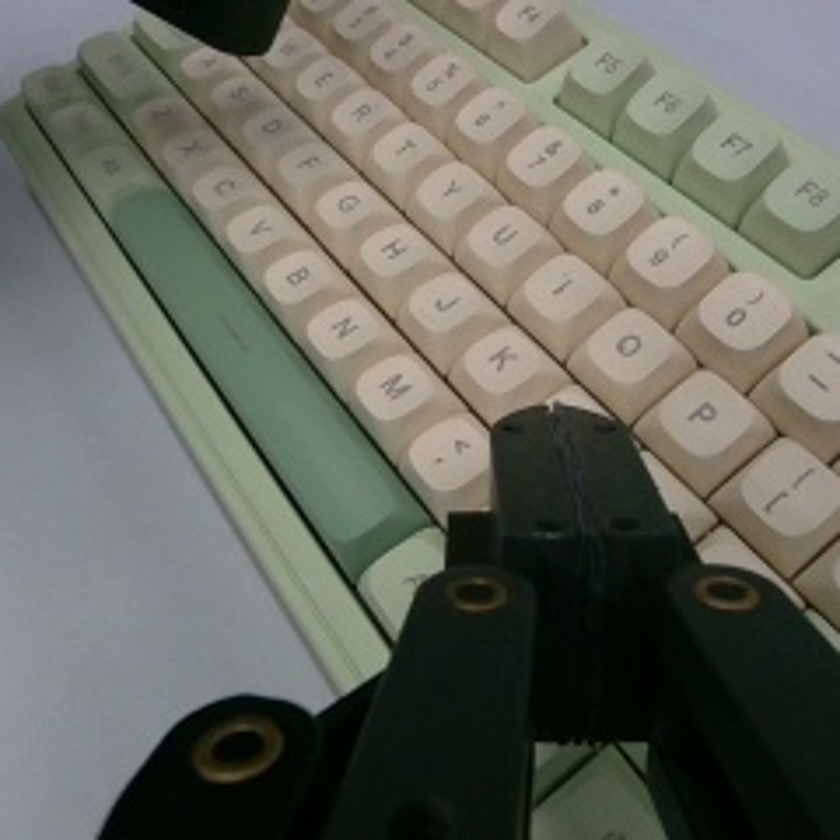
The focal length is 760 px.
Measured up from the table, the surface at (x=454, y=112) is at 31 mm.
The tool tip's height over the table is 47 mm.
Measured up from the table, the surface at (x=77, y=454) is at 0 mm.
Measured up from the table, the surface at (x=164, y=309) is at 22 mm.
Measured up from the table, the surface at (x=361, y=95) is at 31 mm.
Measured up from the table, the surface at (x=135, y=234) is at 27 mm.
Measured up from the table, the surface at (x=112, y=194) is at 27 mm.
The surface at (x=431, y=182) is 31 mm above the table.
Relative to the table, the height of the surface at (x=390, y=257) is 30 mm.
